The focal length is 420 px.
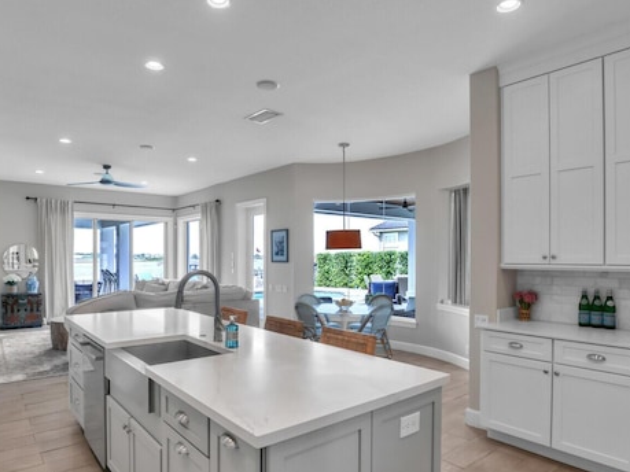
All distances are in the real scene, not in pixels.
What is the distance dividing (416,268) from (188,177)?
4426 millimetres

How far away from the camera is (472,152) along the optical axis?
3565mm

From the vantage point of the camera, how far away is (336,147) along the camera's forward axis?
18.8ft

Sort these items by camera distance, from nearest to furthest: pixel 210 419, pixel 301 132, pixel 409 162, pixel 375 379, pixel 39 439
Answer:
pixel 210 419 → pixel 375 379 → pixel 39 439 → pixel 301 132 → pixel 409 162

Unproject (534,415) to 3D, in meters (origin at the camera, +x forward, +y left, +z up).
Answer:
(3.00, -1.51, -1.24)

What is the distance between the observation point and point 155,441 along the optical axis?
1.82 meters

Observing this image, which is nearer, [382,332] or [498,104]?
[498,104]

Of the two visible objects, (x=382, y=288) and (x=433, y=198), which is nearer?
(x=433, y=198)

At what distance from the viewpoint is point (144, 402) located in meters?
1.88

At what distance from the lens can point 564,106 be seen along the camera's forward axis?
3120 millimetres

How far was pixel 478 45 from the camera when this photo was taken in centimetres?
305

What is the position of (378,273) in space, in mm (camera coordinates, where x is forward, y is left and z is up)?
(7205, -1045, -644)

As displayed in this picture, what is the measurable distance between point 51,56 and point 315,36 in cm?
193

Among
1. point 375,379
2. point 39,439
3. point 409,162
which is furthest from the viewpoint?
point 409,162

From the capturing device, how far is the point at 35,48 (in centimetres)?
289

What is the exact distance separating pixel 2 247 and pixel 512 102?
888 centimetres

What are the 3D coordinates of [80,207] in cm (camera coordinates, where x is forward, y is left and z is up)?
(883, 506, 60)

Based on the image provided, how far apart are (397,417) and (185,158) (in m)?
5.50

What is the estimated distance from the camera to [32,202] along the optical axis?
325 inches

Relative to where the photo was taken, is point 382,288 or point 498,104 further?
point 382,288

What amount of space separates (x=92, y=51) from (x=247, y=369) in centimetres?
256

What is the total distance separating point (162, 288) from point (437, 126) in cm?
510

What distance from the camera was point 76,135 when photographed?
497 centimetres
